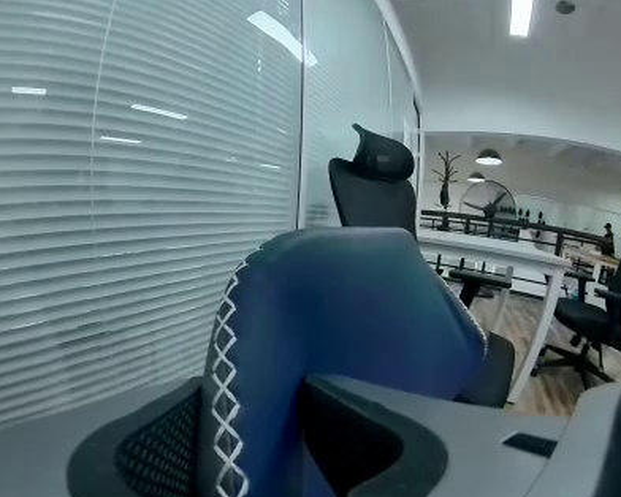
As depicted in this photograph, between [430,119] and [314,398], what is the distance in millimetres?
4198

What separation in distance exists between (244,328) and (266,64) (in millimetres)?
660

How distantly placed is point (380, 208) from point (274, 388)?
0.830 m

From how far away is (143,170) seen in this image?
30.8cm

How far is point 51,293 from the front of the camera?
202 mm

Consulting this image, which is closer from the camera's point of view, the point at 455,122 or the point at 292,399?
the point at 292,399

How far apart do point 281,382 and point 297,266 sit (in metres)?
0.049

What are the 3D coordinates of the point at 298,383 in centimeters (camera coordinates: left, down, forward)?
(0.3, 5.5, 8.9)

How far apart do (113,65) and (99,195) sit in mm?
207

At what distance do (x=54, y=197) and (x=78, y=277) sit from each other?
0.121 m

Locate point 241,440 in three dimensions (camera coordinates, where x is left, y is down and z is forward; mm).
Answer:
(19, 62, 61)

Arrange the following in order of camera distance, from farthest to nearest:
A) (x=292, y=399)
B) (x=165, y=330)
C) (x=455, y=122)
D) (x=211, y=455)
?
(x=455, y=122) > (x=165, y=330) > (x=292, y=399) > (x=211, y=455)

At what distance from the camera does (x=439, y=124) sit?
3.264 m

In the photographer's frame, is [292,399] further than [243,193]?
No

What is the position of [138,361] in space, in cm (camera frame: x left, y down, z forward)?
(29.6, 20.4, 32.4)

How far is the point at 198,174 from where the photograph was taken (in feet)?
1.317

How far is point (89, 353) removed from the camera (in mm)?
250

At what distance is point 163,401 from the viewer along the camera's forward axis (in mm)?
57

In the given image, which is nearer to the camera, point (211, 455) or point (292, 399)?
point (211, 455)

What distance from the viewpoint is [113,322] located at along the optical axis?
28.5cm

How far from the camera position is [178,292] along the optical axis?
39.0 cm

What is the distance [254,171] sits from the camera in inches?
20.77

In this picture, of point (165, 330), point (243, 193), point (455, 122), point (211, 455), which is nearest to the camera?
point (211, 455)
